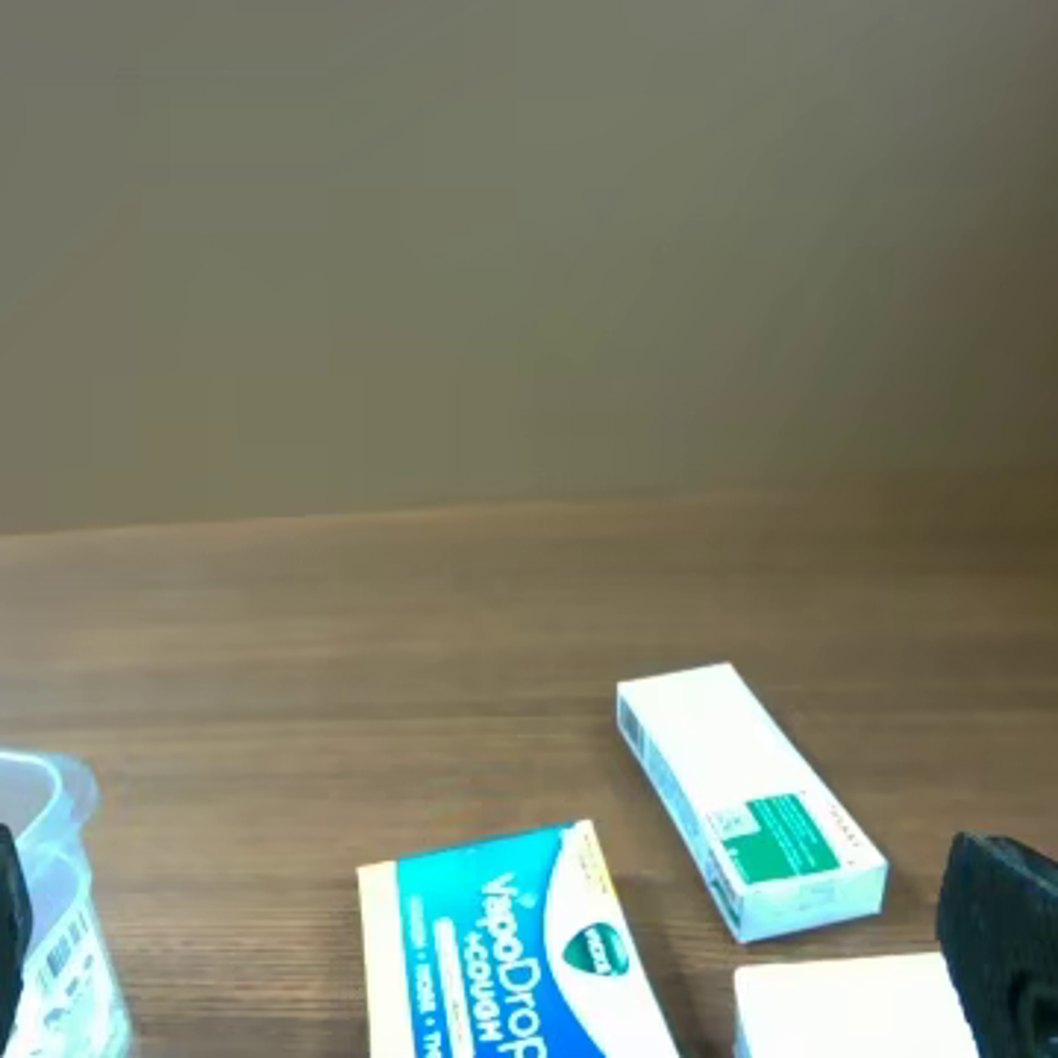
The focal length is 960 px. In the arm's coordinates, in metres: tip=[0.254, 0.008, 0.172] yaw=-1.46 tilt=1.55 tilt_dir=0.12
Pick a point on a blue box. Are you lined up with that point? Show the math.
Blue box: at (504, 941)
Going straight down, the gripper lands: below the image
Error right in the image ≈ -0.017 m
Error up in the image ≈ 0.130 m
Image right, in the arm's axes = (cos(yaw), sin(yaw)) = (cos(-1.46), sin(-1.46)) = (0.111, -0.994)
Image up, in the arm's axes = (-sin(yaw), cos(yaw)) = (0.994, 0.111)
Move = error right × image right + error up × image up = -0.017 × (0.111, -0.994) + 0.130 × (0.994, 0.111) = (0.127, 0.031) m
Goal = tip + move = (0.254, 0.008) + (0.127, 0.031) = (0.381, 0.039) m
Length of the move = √(0.127² + 0.031²) = 0.131 m
Lined up (within 0.02 m)? 0.131 ≥ 0.02, so no
